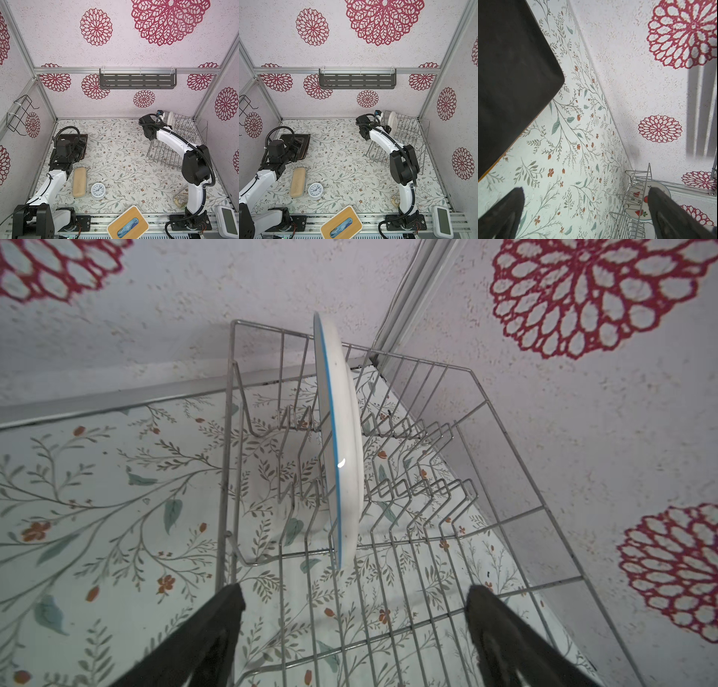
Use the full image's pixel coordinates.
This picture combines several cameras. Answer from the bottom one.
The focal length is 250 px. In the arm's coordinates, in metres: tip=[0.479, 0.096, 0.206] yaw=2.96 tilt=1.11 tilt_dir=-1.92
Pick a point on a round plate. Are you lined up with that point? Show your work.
Round plate: at (344, 433)
Where the gripper would land if it went straight down: (293, 628)
Offset right in the picture ≈ -0.005 m, ignoring height (the point only appears right of the landing spot because of the viewpoint)
Offset up in the picture ≈ 0.074 m
Picture right, in the arm's axes = (cos(yaw), sin(yaw)) = (cos(2.96), sin(2.96)) = (-0.984, 0.181)
Picture up, in the arm's axes = (-sin(yaw), cos(yaw)) = (-0.181, -0.984)
Move = offset right × picture right + offset up × picture up = -0.005 × (-0.984, 0.181) + 0.074 × (-0.181, -0.984) = (-0.008, -0.074) m
New position = tip + move = (0.479, 0.096) + (-0.008, -0.074) = (0.471, 0.022) m
Length of the move = √((-0.008)² + (-0.074)²) = 0.074 m
Lined up (within 0.02 m)? 0.074 ≥ 0.02, so no
